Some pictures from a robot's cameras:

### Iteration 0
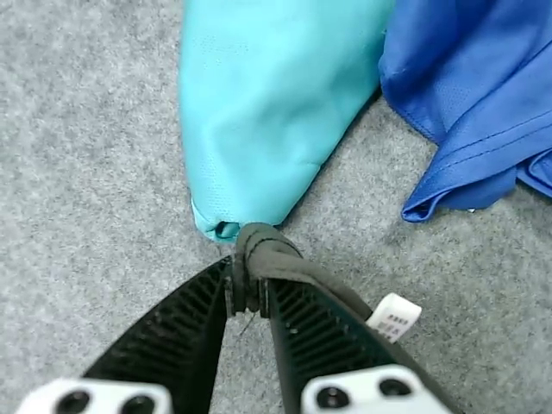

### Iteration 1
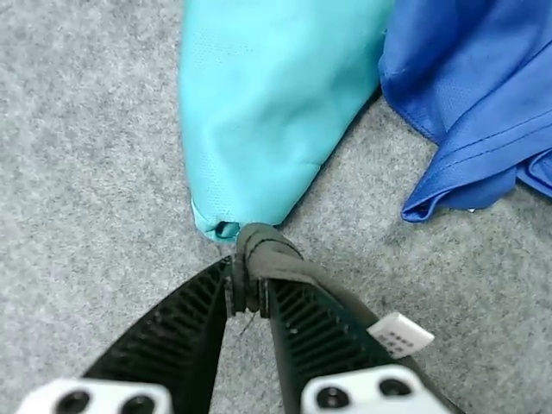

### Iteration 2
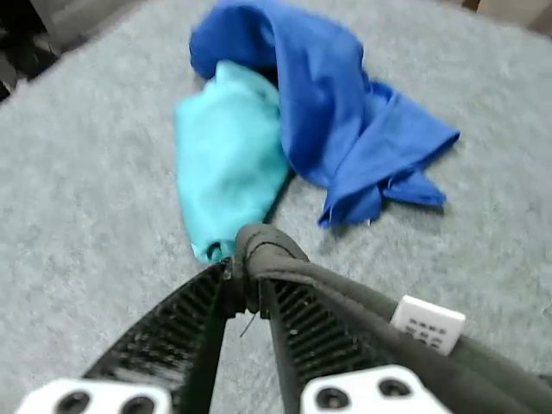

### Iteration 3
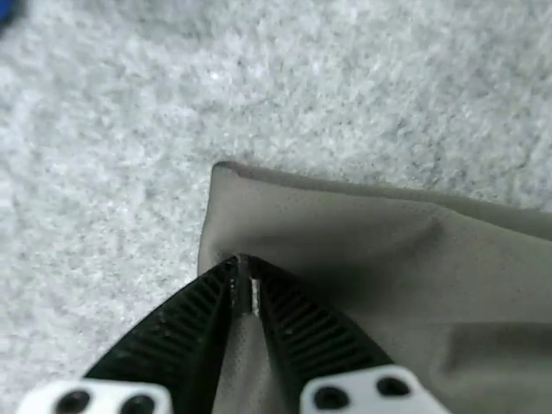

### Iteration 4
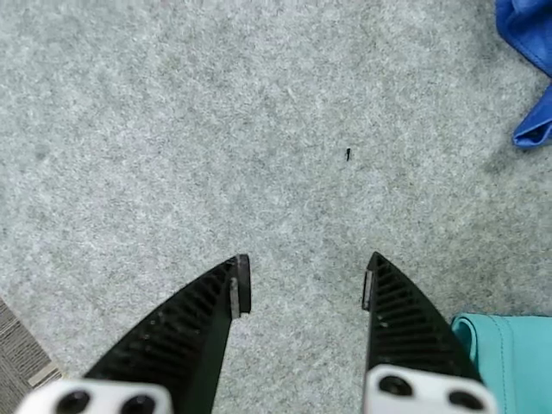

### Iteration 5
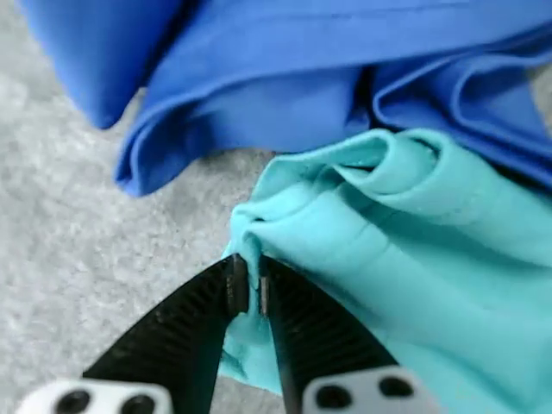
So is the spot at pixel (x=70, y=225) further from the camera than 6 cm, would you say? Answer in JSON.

{"answer": true}

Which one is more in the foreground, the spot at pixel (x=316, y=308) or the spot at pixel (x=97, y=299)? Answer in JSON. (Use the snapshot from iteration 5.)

{"answer": "spot at pixel (x=316, y=308)"}

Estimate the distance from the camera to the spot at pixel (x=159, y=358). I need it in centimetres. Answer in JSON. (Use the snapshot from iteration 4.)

{"answer_cm": 8.8}

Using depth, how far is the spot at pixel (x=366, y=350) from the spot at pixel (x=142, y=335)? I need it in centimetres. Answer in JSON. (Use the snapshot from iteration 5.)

{"answer_cm": 5.1}

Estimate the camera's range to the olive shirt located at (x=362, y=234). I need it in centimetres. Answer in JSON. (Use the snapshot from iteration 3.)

{"answer_cm": 13.6}

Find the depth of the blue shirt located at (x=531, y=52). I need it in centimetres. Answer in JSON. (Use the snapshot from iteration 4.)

{"answer_cm": 20.7}

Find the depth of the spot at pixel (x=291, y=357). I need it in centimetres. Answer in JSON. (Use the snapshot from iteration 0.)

{"answer_cm": 8.8}

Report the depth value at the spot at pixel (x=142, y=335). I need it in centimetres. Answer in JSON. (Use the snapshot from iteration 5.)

{"answer_cm": 9.2}

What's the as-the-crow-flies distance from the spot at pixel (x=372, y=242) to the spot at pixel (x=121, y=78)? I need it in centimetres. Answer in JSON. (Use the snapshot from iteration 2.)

{"answer_cm": 33.4}

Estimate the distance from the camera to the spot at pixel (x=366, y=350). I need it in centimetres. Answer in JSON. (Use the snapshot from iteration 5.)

{"answer_cm": 8.8}

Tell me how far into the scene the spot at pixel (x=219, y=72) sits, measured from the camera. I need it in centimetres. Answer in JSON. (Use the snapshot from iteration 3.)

{"answer_cm": 12.8}

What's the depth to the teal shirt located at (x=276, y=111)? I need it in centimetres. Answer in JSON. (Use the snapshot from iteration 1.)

{"answer_cm": 16.3}

